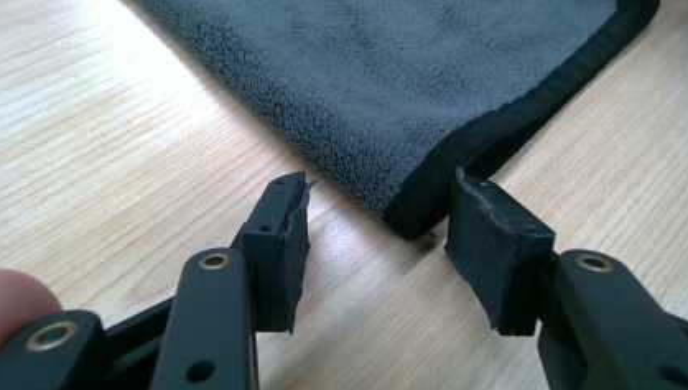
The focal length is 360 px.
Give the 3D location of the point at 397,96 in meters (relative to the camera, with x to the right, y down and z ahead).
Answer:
(0.019, -0.034, 0.125)

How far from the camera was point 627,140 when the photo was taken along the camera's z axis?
136mm

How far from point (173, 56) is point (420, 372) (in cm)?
15.5

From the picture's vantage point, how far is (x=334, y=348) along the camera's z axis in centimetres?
9.8

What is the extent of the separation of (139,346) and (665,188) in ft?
0.541

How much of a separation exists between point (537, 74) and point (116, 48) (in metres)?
0.178

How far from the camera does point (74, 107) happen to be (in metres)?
0.139

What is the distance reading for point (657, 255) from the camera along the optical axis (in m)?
0.113

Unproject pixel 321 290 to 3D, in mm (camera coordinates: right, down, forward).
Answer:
(-7, 28, 105)

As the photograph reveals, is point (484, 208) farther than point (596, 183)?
No

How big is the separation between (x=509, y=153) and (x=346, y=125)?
2.24 inches

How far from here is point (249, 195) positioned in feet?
0.396

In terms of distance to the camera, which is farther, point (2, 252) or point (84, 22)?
point (84, 22)

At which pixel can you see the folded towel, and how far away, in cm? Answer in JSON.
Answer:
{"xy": [382, 79], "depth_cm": 13.2}

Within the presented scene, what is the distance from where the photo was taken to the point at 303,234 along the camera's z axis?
3.40 inches

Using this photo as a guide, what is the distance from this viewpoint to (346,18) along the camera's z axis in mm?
155

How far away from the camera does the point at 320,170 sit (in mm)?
113
